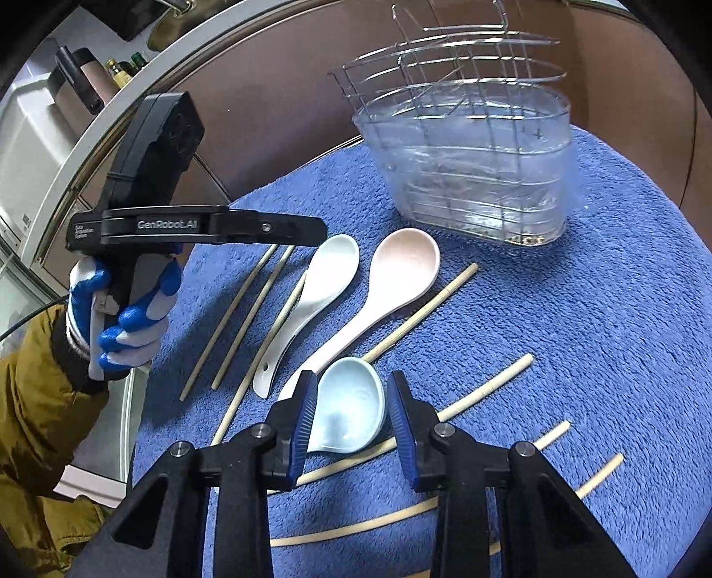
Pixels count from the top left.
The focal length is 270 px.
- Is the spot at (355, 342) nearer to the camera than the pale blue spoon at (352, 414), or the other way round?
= pale blue spoon at (352, 414)
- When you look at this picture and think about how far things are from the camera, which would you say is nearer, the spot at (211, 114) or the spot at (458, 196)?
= spot at (458, 196)
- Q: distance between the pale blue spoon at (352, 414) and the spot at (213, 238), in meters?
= 0.110
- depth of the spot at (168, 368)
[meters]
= 0.235
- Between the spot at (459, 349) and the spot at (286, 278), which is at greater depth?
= spot at (286, 278)
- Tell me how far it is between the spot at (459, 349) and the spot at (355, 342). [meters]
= 0.061
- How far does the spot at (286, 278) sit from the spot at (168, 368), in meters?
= 0.164
